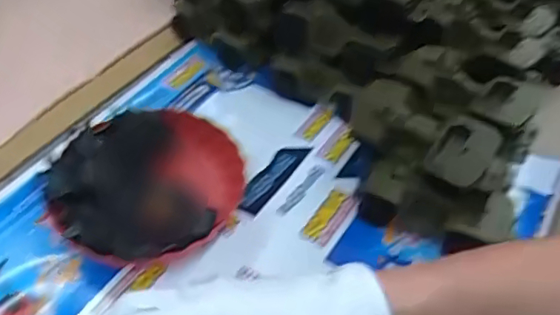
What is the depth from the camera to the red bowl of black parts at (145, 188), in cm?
66.0
